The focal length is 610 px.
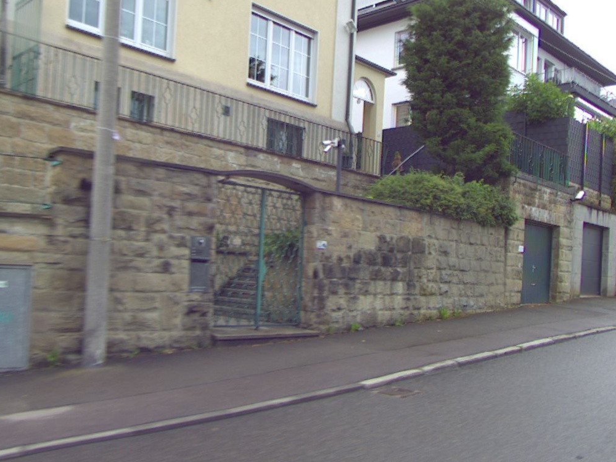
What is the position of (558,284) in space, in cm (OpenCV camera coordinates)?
(707, 150, 1885)

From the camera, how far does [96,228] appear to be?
285 inches

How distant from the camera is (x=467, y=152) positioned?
15.3 metres

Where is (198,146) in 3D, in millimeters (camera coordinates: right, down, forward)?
(-2347, -1732, 12816)

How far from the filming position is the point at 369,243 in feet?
38.4

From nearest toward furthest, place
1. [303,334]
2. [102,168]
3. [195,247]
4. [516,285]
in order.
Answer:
1. [102,168]
2. [195,247]
3. [303,334]
4. [516,285]

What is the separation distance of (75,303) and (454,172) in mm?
9585

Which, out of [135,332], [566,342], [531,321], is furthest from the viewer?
[531,321]

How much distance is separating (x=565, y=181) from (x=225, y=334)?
14.5 m

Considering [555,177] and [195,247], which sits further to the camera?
[555,177]

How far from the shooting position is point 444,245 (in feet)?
45.4

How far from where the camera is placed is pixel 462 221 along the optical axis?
14.5m

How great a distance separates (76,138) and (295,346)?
5342 millimetres

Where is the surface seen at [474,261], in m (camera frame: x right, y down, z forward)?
(3.79, 0.70, 14.99)

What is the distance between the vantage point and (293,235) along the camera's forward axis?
10914 millimetres

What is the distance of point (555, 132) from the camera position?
19.9m

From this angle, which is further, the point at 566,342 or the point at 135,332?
the point at 566,342

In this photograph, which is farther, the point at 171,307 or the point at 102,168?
the point at 171,307

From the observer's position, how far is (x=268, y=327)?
991 cm

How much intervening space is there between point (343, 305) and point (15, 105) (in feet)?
21.6

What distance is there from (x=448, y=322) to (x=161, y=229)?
630cm

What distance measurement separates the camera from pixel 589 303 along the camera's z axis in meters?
17.1

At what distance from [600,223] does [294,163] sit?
12.3m
